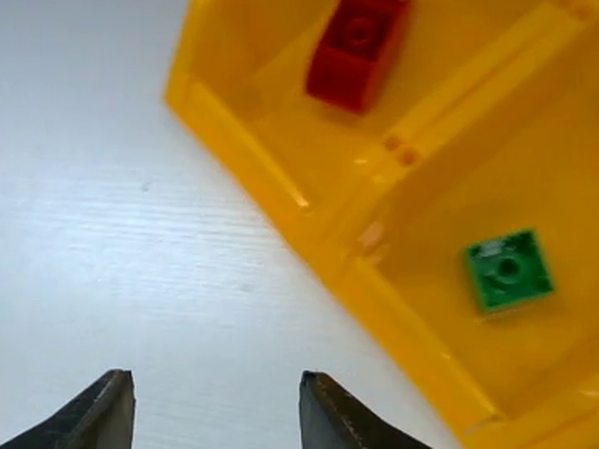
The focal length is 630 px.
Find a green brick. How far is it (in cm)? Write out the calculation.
Location: (508, 270)
Edge pixels: (470, 282), (545, 259)
Size in pixels = sqrt((545 - 470)^2 + (282 - 259)^2) = 78 px
Actual size ≈ 3.4 cm
Depth = focal length * actual size / size in pixels = 630 * 3.4 / 78 = 27.5 cm
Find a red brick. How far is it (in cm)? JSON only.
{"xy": [357, 42], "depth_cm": 29.8}
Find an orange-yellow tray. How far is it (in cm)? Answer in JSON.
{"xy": [236, 88], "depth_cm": 34.7}
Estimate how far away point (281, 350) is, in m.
0.328
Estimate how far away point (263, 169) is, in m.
0.301
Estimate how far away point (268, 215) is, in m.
0.313
